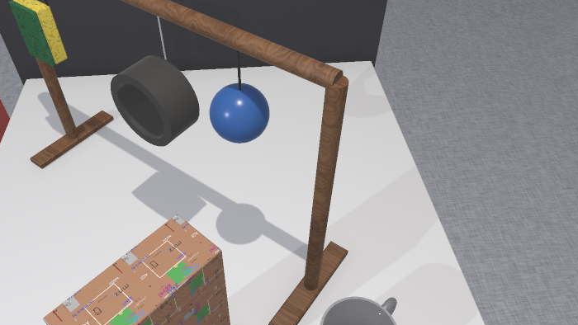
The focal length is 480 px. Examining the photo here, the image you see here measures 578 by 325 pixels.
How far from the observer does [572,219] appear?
5.377 feet

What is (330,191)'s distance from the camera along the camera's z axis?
523 mm

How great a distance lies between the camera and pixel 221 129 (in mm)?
513

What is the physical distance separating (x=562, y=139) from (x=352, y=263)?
155.8 centimetres

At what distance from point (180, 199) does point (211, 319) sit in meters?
0.30

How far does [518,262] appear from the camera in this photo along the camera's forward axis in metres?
1.51

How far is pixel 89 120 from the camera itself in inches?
35.29

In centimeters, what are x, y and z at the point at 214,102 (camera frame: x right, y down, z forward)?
(-8.0, -6.4, 51.4)

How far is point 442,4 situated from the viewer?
2.63m

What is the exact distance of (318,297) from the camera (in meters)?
0.68

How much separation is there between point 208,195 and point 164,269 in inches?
14.14

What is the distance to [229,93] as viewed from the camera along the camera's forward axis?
50.7 cm

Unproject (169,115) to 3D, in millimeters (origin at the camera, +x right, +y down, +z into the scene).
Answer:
(-134, -53, 537)

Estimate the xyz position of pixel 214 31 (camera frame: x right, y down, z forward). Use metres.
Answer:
(-0.073, -0.127, 0.464)

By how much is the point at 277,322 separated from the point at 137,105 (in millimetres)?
335

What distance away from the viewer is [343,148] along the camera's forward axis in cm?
88.4
